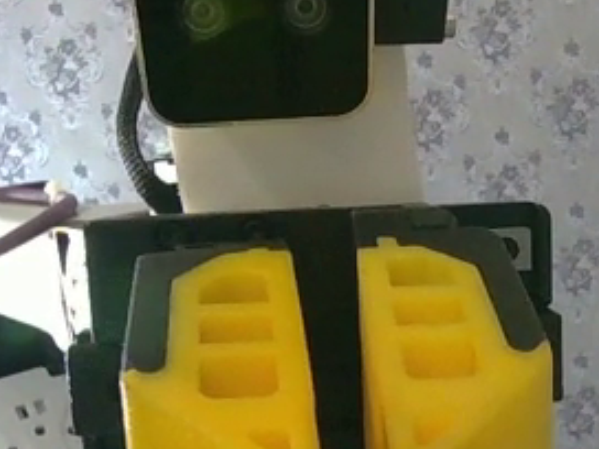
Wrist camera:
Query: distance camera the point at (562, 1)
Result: 26.4 inches
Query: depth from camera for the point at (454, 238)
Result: 5.9 inches
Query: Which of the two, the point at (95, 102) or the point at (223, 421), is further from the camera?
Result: The point at (95, 102)
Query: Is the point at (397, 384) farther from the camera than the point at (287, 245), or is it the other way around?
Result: The point at (287, 245)
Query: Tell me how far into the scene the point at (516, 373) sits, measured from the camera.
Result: 4.5 inches
